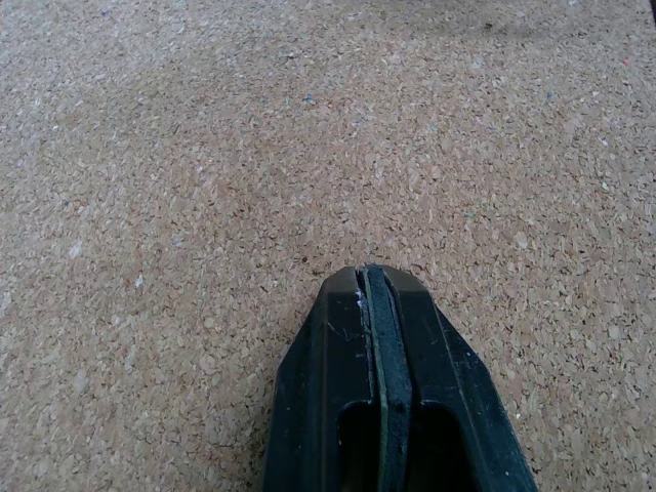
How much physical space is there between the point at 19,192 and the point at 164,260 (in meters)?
0.060

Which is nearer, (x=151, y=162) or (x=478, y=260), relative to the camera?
(x=478, y=260)

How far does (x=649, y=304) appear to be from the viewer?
9.7cm

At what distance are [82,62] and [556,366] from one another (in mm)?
190

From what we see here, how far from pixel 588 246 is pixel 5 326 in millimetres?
159

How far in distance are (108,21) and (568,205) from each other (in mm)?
185

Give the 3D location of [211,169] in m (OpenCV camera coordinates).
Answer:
(-0.037, -0.025, 0.127)

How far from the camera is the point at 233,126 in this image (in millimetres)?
134

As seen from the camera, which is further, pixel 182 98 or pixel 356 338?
pixel 182 98

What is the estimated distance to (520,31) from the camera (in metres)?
0.143

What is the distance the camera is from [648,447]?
0.085m

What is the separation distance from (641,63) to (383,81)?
0.278 feet

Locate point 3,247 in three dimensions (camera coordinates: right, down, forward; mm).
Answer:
(-99, 0, 121)

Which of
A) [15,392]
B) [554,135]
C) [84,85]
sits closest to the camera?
[15,392]

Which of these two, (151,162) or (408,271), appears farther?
(151,162)

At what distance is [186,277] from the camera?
112 millimetres

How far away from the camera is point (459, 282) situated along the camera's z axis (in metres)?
0.104

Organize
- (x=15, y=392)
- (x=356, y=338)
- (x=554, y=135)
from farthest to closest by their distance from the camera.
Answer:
(x=554, y=135) → (x=15, y=392) → (x=356, y=338)

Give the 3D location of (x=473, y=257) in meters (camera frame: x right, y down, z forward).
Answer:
(0.039, 0.003, 0.107)

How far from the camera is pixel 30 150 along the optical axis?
13.7 cm

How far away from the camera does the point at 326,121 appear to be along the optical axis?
5.19 inches

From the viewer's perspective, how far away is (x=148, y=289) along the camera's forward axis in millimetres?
111

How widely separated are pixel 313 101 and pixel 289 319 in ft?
0.246
